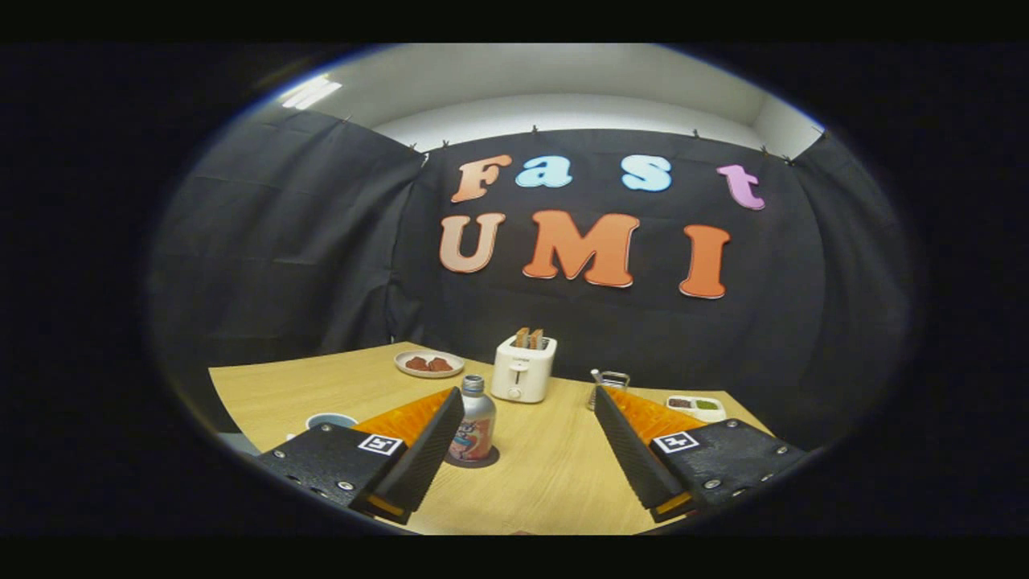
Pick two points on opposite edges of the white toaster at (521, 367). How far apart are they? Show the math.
Real size ≈ 13.2 cm
Edge pixels: (495, 363), (550, 372)
Size in the image = √((550 - 495)² + (372 - 363)²) = 56 px
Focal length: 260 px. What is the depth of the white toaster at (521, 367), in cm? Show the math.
Depth = focal length × real size / size in the image = 260 × 13.2 / 56 = 61.3 cm
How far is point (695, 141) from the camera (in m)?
0.66
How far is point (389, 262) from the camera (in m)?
1.06
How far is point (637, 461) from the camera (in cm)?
7.4
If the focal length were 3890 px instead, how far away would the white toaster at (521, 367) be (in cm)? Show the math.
Depth = focal length × real size / size in the image = 3890 × 13.2 / 56 = 916.9 cm
